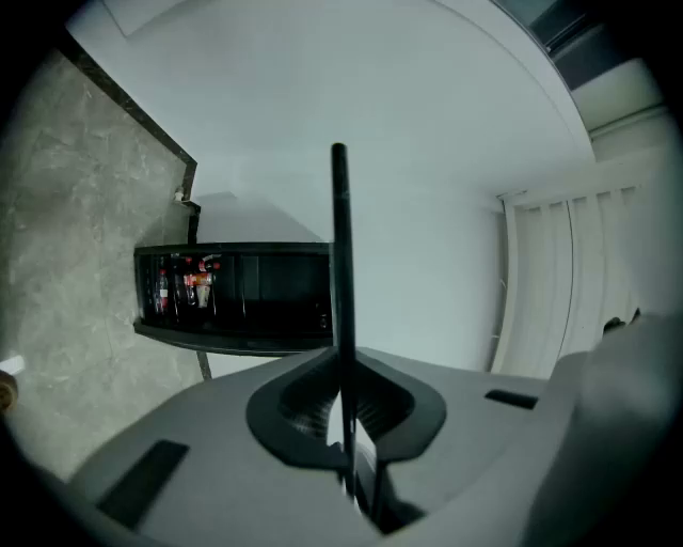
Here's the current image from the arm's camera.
- nearer the camera? point <210, 256> or point <415, 190>
= point <210, 256>
- nearer the camera? point <410, 271> or point <327, 332>
= point <327, 332>
- nearer the camera? point <425, 357> or point <395, 130>
= point <395, 130>
- Give the depth of point <392, 236> relative to the camera. In cm, please. Just the number.
= 100.2
- How far does point <415, 190> sit from point <425, 357>, in cm? Just the number.
= 123.5
